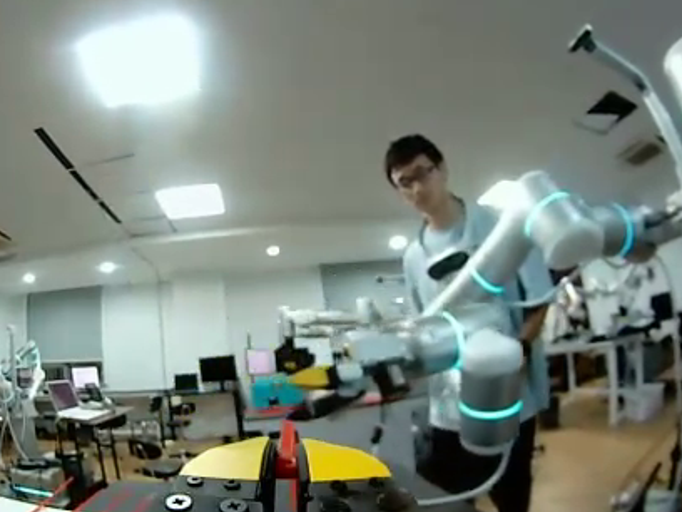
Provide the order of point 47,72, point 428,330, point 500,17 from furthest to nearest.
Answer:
point 500,17 > point 47,72 > point 428,330

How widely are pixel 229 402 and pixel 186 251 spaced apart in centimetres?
219.8

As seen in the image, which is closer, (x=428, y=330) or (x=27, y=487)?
(x=428, y=330)

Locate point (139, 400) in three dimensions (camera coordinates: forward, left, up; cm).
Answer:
(406.0, 277.3, -200.3)

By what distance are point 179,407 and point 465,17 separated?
4424mm

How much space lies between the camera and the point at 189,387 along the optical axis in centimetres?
431.3

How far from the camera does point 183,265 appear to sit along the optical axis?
4.40 meters

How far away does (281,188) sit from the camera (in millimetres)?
3310

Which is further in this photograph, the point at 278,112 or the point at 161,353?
the point at 161,353

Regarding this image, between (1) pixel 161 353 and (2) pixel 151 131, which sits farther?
(1) pixel 161 353

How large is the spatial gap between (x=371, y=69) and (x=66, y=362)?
18.408 ft

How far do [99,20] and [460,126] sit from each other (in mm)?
2622

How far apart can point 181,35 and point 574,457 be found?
12.101 ft

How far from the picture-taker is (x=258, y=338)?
4.64 meters

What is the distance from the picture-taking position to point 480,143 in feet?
9.72

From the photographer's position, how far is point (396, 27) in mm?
1672

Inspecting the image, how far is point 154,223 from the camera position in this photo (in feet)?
11.26

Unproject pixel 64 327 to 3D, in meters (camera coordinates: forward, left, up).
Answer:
(4.135, 4.202, -1.019)

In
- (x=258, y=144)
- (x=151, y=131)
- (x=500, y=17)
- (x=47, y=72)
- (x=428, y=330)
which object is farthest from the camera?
(x=258, y=144)

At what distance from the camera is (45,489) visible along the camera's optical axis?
1372 mm

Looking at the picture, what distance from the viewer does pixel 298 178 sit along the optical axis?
3166 mm

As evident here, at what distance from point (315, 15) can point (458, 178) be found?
2.55m

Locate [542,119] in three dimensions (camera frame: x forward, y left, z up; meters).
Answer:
(2.606, -1.808, 1.220)
